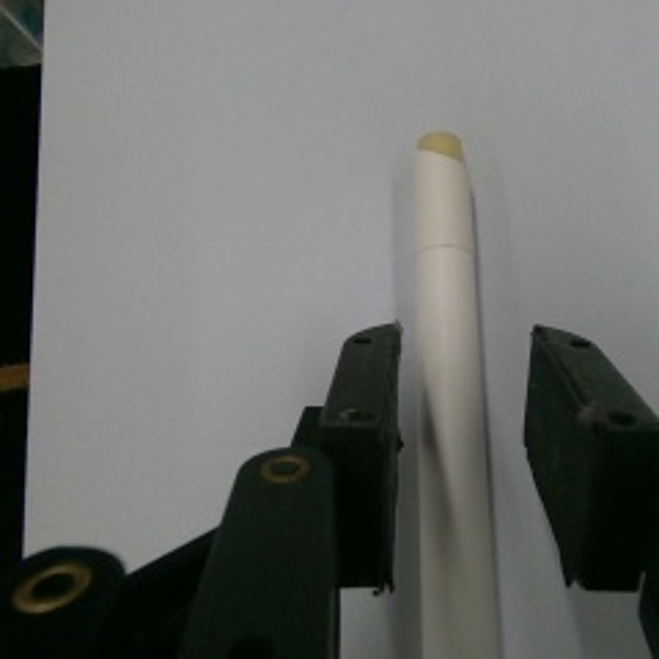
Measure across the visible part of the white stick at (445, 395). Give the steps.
True size ≈ 1.1 cm
Endpoints: (420, 397), (480, 394)
Size in the image = sqrt((480 - 420)^2 + (397 - 394)^2) = 60 px
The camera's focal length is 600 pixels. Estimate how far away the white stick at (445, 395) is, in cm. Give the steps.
Distance from the camera = focal length * true size / size in the image = 600 * 1.1 / 60 = 11.0 cm
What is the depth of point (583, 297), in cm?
12.9
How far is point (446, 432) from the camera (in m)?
0.11
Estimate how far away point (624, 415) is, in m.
0.07
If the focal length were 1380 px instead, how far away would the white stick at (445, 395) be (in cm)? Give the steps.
Distance from the camera = focal length * true size / size in the image = 1380 * 1.1 / 60 = 25.3 cm
